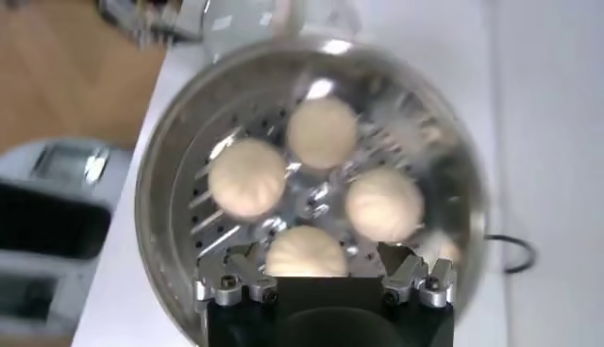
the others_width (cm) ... 7
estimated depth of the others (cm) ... 31
